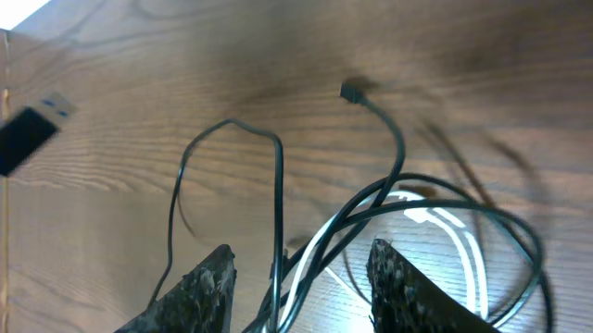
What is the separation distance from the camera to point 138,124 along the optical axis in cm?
40.0

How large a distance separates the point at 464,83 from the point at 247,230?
22.3 cm

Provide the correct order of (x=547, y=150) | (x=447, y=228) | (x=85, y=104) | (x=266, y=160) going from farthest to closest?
(x=85, y=104) → (x=266, y=160) → (x=447, y=228) → (x=547, y=150)

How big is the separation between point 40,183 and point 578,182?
2.536 ft

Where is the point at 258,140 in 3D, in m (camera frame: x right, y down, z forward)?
(-0.034, -0.024, 0.292)

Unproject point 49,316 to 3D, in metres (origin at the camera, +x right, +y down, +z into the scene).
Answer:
(-0.452, 0.281, 0.552)

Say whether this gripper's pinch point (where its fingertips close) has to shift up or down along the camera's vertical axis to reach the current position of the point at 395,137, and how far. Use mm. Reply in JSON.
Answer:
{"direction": "up", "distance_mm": 56}

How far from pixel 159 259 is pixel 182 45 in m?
0.263

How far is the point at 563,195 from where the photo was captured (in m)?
0.172

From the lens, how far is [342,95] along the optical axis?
245mm

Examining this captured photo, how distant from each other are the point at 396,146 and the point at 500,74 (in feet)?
0.257

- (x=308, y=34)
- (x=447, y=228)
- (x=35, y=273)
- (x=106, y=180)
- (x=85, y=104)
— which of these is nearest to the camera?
(x=447, y=228)

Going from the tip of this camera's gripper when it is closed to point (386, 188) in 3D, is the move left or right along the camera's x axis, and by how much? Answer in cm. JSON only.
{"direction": "right", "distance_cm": 6.5}

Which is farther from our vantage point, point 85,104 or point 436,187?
point 85,104

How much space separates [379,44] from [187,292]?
0.729 ft

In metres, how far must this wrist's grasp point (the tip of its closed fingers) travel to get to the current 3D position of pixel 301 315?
0.197

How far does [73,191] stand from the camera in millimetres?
504

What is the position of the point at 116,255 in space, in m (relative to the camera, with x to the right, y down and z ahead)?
(-0.256, 0.131, 0.430)

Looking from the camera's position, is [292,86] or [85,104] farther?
[85,104]

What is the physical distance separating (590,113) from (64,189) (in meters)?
0.675

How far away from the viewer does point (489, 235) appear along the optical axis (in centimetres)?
19.1

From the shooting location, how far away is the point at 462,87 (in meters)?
0.200

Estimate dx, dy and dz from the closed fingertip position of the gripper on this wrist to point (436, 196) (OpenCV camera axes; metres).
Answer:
(0.100, -0.013, 0.113)

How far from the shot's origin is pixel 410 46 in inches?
8.57

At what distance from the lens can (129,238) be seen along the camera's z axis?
1.350 feet

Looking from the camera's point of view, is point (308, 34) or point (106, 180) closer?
point (308, 34)

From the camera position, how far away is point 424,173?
212 mm
